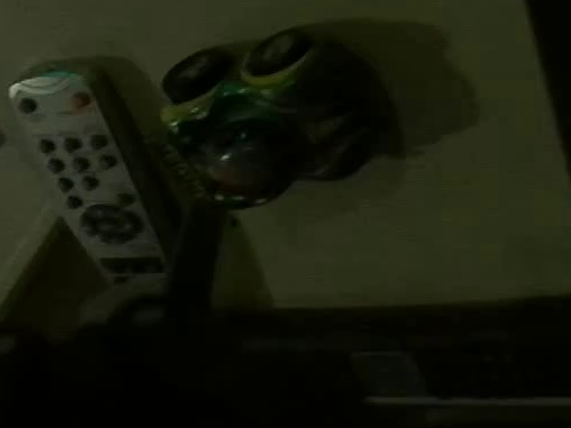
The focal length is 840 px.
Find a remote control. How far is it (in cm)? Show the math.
Position in the image: (81, 138)
Endpoints: (42, 66), (153, 274)
Span in the image = sqrt((153 - 42)**2 + (274 - 66)**2) = 236 px
Actual span ~ 11.4 cm
Depth = focal length * actual span / span in the image = 840 * 11.4 / 236 = 40.6 cm
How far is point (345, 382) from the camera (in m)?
0.414
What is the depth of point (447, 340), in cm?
37.9
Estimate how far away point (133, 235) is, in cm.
39.6
